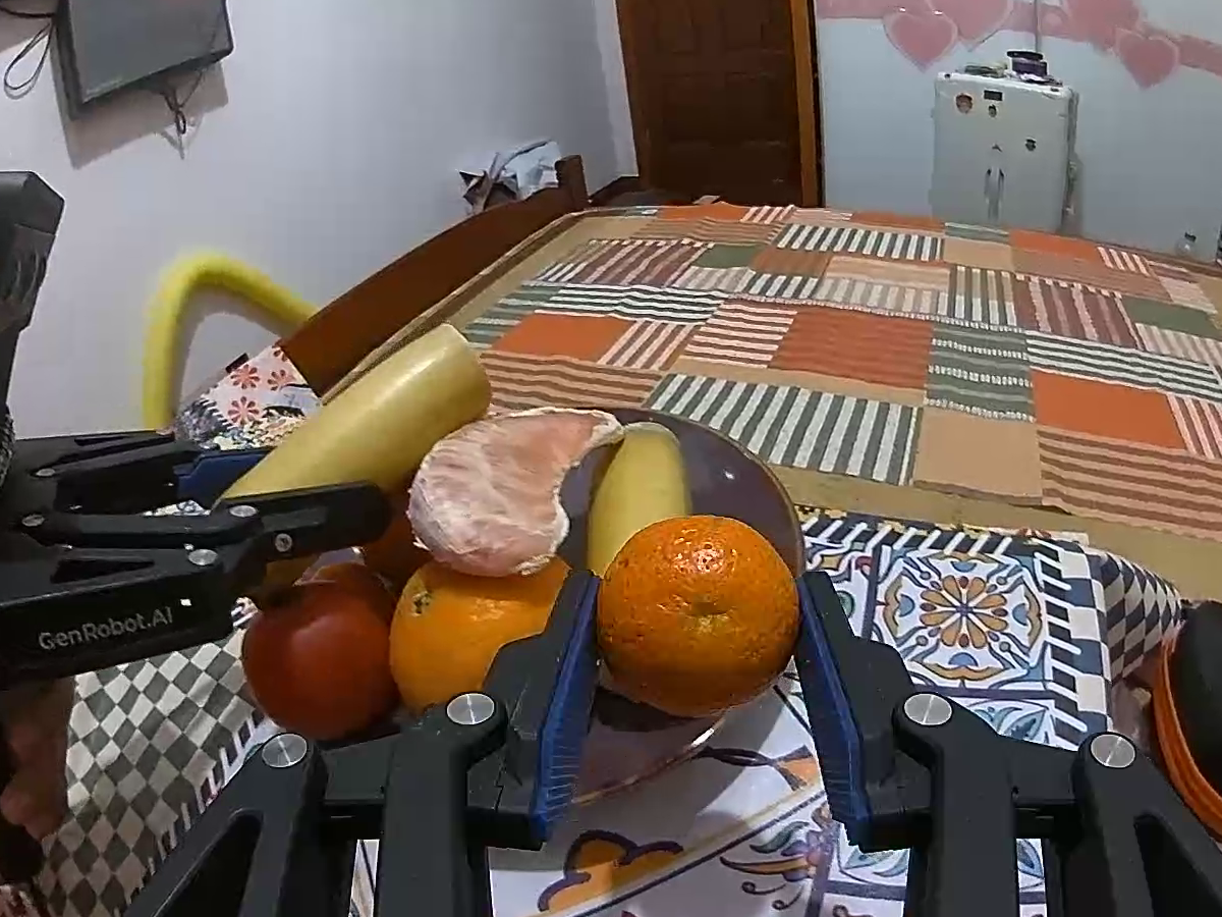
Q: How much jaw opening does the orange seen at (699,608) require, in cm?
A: 3.5 centimeters.
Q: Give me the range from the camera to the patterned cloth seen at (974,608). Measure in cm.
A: 20.4 centimeters.
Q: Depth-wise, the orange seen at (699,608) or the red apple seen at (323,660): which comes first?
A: The orange.
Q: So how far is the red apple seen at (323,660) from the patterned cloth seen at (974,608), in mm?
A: 210 millimeters.
